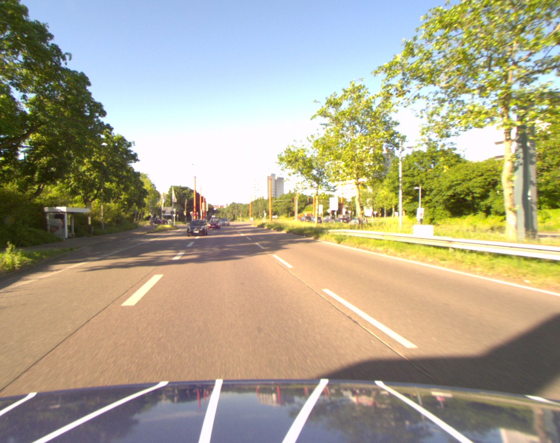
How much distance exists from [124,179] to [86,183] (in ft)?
32.6

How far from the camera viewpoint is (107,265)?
10.8 m

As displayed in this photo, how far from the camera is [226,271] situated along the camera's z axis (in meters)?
9.49

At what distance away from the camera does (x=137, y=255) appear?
537 inches

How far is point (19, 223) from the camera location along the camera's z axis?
15290 mm

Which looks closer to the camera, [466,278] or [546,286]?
[546,286]

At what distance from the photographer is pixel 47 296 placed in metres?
6.29

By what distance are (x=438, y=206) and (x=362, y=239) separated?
45694mm

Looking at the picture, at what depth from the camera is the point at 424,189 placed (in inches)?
2483

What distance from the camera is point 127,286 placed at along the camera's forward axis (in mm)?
7326

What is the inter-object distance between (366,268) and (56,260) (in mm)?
12034

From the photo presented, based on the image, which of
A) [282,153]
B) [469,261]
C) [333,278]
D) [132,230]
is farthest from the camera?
[132,230]

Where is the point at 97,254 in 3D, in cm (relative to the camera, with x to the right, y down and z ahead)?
(-931, 168, 1425)

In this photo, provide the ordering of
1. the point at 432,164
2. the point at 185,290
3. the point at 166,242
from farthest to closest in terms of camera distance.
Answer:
the point at 432,164
the point at 166,242
the point at 185,290

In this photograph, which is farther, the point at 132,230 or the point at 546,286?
the point at 132,230

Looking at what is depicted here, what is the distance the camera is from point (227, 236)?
991 inches

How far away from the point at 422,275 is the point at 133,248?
47.9ft

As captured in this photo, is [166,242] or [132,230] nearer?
[166,242]

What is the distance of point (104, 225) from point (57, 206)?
17.6 feet

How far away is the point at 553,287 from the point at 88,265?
13053 mm

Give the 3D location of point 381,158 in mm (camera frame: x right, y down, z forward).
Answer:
(6338, -4137, 22365)

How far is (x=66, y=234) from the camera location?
20321 millimetres

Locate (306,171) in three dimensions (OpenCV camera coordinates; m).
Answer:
(2.34, -5.10, 33.04)
